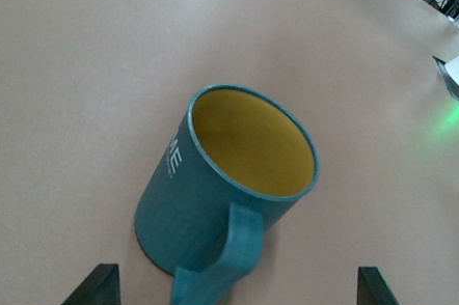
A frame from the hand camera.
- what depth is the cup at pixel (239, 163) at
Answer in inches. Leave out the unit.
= 10.3
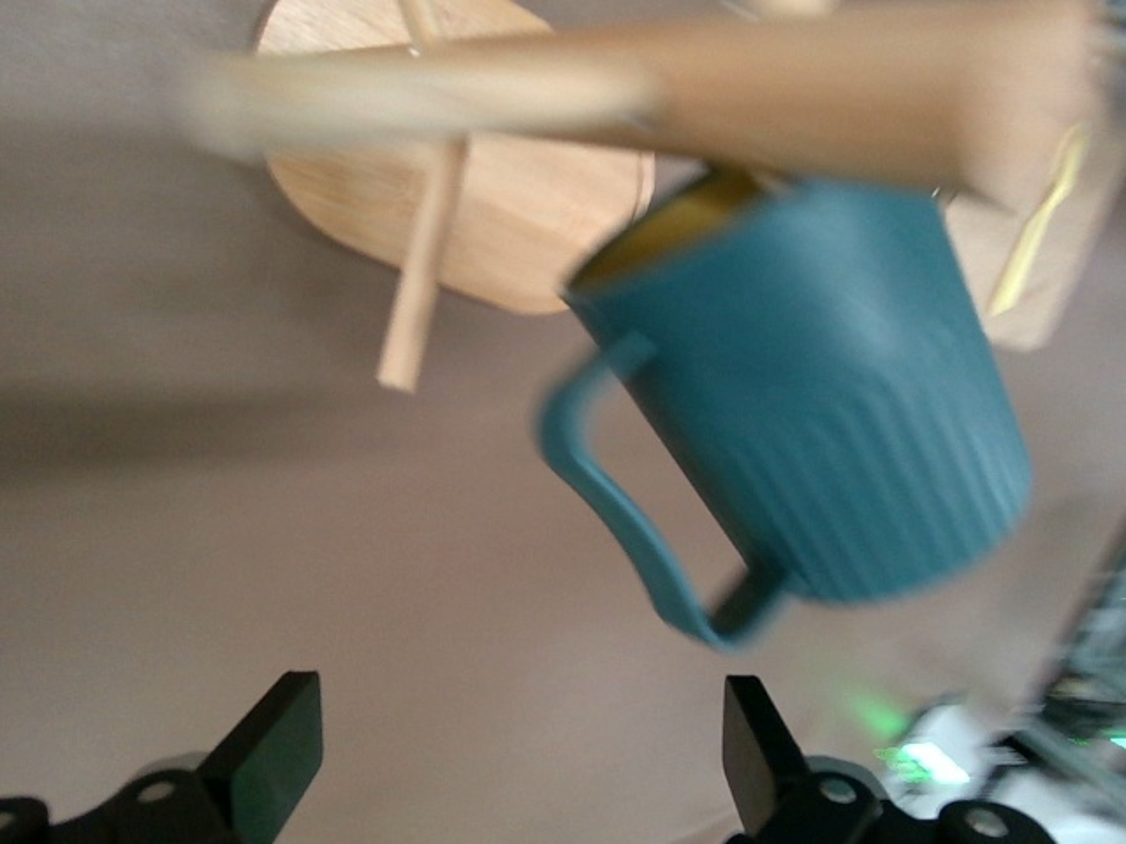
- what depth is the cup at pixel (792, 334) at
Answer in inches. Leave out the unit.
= 5.3
